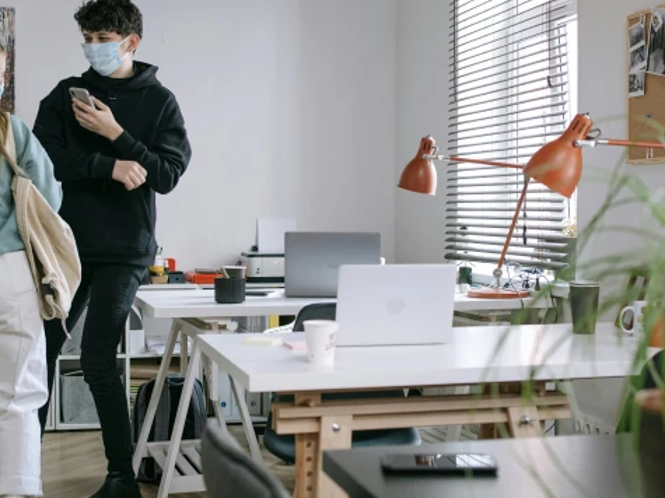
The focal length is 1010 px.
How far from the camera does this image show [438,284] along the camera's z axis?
93.1 inches

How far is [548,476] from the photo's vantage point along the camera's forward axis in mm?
1349

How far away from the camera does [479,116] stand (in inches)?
183

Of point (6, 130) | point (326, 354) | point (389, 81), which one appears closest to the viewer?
point (326, 354)

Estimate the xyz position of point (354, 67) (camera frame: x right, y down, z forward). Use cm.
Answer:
(12, -99, 551)

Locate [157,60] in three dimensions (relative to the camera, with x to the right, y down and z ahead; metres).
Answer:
(-0.90, -0.97, 5.18)

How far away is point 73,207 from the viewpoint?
10.8ft

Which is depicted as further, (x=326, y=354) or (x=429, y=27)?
(x=429, y=27)

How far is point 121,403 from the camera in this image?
130 inches

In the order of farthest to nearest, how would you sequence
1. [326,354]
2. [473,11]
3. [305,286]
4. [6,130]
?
[473,11] > [305,286] > [6,130] > [326,354]

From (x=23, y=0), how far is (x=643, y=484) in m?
4.64

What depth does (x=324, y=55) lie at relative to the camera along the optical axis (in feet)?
18.0

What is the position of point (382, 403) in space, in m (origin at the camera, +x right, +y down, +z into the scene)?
(0.11, 0.34, 2.21)

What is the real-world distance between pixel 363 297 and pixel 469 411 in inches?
13.9

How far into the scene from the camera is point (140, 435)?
139 inches

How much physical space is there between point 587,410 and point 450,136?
180 cm

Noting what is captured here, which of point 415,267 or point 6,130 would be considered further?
point 6,130

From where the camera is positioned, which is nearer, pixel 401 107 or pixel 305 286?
pixel 305 286

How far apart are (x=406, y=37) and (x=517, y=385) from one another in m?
3.45

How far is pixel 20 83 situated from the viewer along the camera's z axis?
16.3 ft

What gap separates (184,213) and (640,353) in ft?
14.6

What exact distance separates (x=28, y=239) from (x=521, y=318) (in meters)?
2.04

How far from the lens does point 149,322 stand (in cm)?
515
